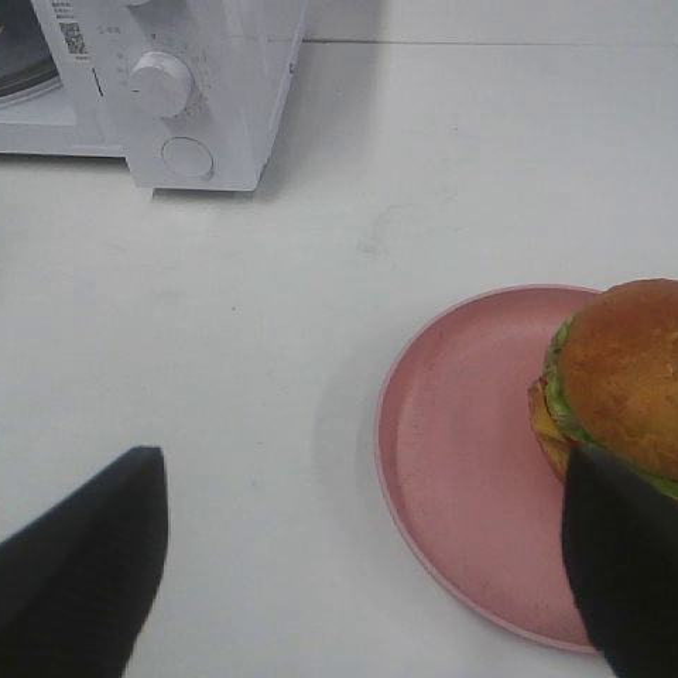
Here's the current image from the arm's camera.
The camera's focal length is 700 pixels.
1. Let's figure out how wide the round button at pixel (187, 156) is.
About 36 mm.
